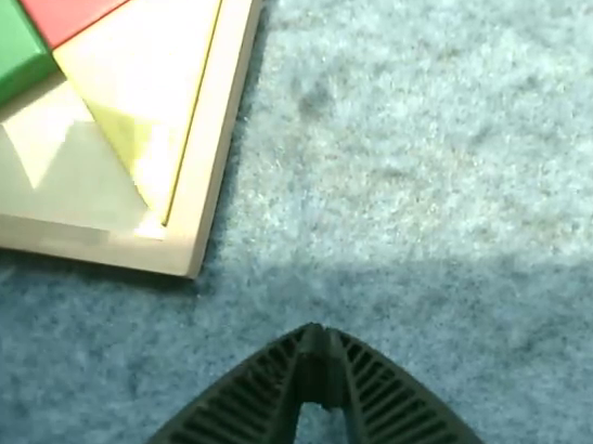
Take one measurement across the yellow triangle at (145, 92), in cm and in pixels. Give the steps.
Real span ≈ 4.3 cm
Opposite edges: (63, 72), (194, 104)
Span in the image = sqrt((194 - 63)^2 + (104 - 72)^2) = 135 px
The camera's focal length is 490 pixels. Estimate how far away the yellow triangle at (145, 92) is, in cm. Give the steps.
Distance = focal length * real span / span in the image = 490 * 4.3 / 135 = 15.6 cm
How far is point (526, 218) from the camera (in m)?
0.14
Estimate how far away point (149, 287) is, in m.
0.14
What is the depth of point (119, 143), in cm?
14.5
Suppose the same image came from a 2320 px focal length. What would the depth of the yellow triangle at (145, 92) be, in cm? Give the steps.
Distance = focal length * real span / span in the image = 2320 * 4.3 / 135 = 73.9 cm
